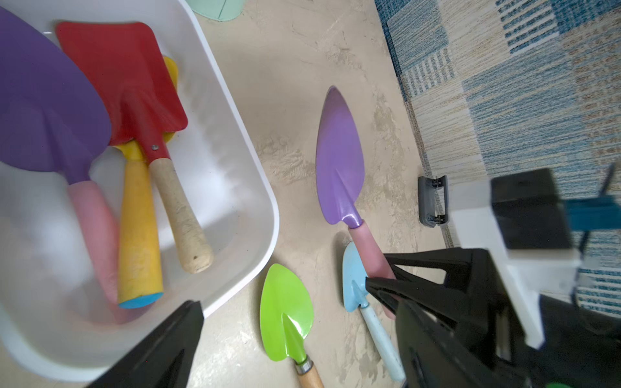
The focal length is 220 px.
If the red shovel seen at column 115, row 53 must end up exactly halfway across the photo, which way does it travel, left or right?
Right.
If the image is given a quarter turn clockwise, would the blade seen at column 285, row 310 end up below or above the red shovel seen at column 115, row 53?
Below.
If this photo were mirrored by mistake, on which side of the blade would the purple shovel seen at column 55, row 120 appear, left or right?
Right.
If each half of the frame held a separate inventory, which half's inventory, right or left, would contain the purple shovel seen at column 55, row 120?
Left.
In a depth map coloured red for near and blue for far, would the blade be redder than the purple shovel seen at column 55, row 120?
No.
